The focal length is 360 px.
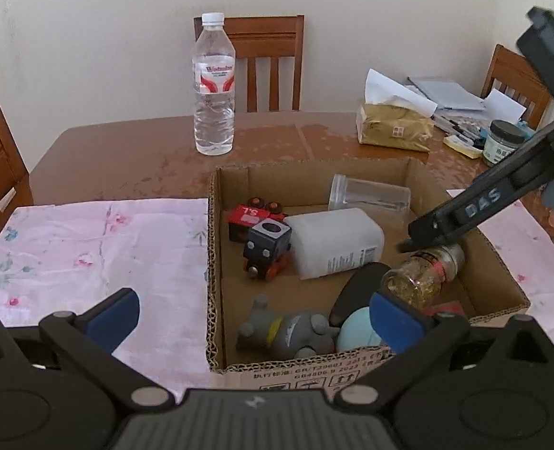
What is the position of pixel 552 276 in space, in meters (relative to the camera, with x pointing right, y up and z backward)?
(0.358, -0.071, -0.354)

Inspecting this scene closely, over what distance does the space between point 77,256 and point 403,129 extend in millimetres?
530

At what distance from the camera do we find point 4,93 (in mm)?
1068

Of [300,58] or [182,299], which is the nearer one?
[182,299]

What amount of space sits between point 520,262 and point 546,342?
0.390 metres

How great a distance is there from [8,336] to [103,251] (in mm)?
321

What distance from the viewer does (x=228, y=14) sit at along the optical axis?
109.6 cm

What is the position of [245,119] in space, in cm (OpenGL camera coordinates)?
(-5.9, 20.3, -66.3)

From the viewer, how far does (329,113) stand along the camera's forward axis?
70.3 cm

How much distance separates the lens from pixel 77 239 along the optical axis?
0.376 metres

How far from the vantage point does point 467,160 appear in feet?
1.915

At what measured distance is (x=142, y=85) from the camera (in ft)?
3.936

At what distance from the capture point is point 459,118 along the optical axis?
2.323 ft

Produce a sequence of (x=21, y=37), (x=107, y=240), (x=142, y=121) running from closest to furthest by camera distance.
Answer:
(x=107, y=240), (x=142, y=121), (x=21, y=37)

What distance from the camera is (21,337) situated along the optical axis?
0.077 meters

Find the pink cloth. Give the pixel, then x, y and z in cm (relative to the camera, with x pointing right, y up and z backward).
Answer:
(92,250), at (-20.9, -3.1, -36.4)

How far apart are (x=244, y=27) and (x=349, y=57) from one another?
0.436m

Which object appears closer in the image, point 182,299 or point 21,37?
point 182,299
